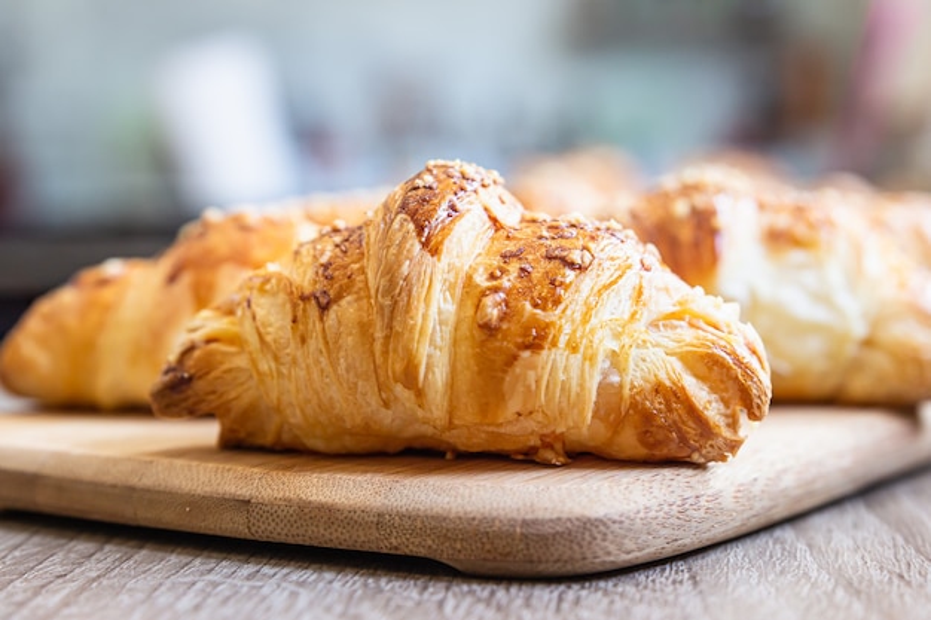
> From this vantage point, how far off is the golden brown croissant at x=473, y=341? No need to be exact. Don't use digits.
thirty-nine centimetres
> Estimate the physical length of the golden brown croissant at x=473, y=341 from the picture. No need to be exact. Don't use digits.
thirteen centimetres
